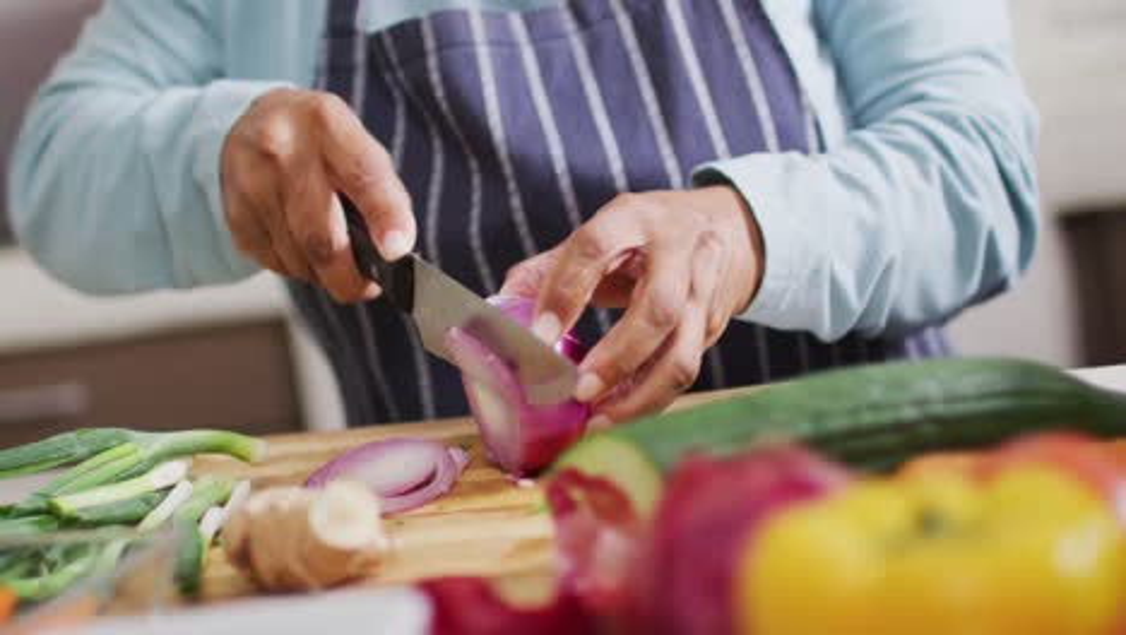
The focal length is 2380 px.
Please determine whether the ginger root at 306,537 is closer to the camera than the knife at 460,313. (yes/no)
yes
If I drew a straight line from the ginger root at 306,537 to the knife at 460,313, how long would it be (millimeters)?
208 millimeters
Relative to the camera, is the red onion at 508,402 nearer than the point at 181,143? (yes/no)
yes
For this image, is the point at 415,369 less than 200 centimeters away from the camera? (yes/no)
yes
